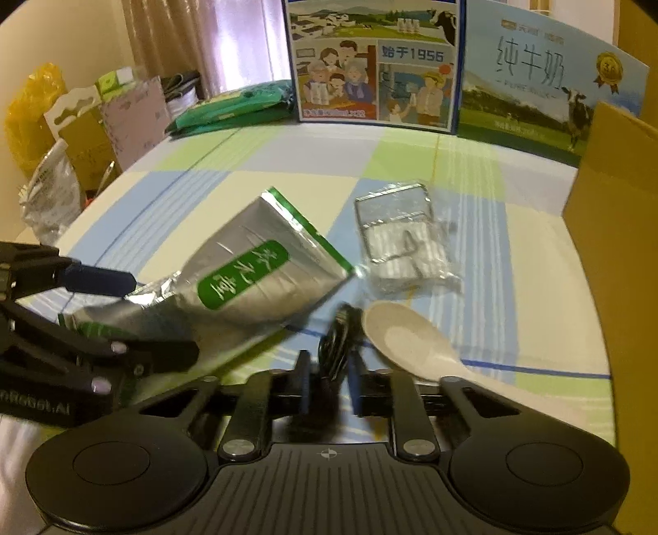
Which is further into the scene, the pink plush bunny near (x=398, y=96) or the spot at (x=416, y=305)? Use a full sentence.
There isn't a pink plush bunny in this view.

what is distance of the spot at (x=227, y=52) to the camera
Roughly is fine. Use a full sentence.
The spot at (x=227, y=52) sits 104 centimetres from the camera.

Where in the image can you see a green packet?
(x=235, y=107)

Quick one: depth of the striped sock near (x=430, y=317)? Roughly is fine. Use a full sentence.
This photo doesn't show any striped sock.

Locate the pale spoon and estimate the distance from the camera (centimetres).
(x=405, y=342), 16 centimetres

